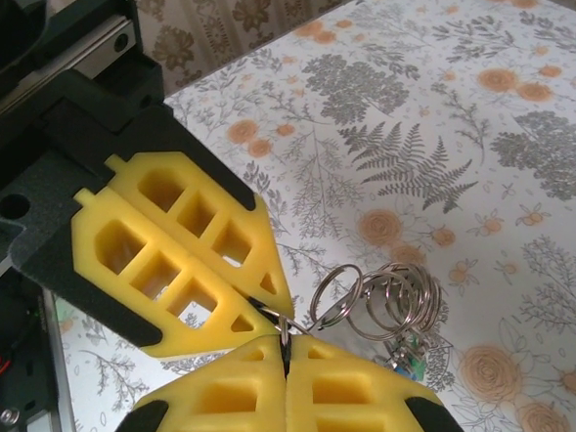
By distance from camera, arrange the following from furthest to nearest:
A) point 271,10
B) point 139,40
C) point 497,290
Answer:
point 271,10 > point 497,290 > point 139,40

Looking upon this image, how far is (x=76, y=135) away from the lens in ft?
0.29

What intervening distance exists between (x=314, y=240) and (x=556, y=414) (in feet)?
0.73

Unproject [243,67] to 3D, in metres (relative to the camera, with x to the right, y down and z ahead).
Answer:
(-0.066, -0.217, 0.553)

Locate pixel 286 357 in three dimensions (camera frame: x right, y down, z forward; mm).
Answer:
(0, 29, 78)

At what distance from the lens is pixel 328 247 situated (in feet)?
1.20

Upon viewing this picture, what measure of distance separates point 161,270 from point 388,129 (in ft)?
1.25

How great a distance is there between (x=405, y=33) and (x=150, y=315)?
546mm

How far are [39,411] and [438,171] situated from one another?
43.1 cm

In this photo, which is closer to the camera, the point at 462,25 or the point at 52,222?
the point at 52,222

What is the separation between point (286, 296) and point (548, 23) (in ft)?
1.82

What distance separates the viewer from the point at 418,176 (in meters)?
0.39

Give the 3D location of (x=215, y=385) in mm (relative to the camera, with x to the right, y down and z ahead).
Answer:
(-13, 32, 71)

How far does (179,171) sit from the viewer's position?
0.326 feet

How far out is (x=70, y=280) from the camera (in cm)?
8.3

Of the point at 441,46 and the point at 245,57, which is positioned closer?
the point at 441,46

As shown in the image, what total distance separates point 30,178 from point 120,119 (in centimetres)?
2.5

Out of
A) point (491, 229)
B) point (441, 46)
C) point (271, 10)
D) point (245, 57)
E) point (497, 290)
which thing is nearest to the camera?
point (497, 290)

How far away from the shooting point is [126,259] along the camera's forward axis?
102 millimetres

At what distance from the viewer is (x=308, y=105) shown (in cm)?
48.0

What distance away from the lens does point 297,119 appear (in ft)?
1.54

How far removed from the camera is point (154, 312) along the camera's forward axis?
9.0 centimetres

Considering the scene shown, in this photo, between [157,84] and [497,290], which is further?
[497,290]
